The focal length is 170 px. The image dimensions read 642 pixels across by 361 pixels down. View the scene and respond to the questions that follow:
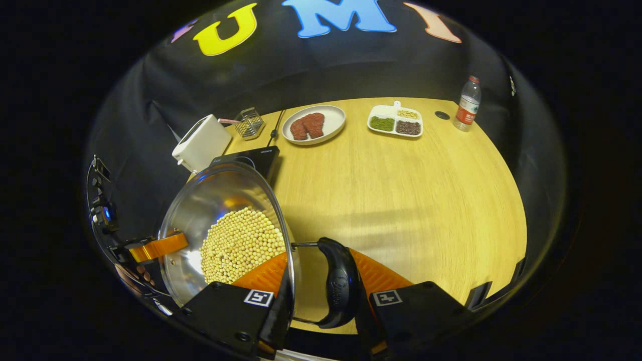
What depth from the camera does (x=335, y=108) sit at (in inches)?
19.20

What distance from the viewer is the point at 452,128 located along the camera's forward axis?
0.349 meters

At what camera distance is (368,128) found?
43.0 centimetres

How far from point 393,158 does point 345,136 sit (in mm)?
156

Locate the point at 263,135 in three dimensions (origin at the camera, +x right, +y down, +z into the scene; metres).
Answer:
(-0.218, -0.205, 0.545)

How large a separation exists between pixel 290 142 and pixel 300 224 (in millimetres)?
271

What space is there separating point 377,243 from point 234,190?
24.7 centimetres

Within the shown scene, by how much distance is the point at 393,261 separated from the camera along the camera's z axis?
8.77 inches

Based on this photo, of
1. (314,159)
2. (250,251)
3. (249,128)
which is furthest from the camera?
(249,128)

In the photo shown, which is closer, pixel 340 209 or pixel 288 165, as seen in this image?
pixel 340 209

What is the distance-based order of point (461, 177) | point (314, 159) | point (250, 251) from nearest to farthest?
1. point (250, 251)
2. point (461, 177)
3. point (314, 159)

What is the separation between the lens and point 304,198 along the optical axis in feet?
1.143

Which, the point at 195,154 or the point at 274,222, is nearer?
the point at 274,222

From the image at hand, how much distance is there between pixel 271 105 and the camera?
615mm

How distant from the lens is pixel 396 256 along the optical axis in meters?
0.227

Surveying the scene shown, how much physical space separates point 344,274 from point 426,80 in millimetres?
729

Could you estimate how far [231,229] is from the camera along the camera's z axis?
20.2 centimetres

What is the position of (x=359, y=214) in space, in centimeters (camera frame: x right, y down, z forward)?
(7.1, 6.4, 29.4)

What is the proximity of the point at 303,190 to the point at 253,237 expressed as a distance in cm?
19.3

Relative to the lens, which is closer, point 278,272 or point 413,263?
point 278,272

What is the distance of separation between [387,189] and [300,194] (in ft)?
0.619

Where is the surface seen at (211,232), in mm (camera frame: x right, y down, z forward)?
(-182, 91, 209)

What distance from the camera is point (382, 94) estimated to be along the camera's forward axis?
514 mm
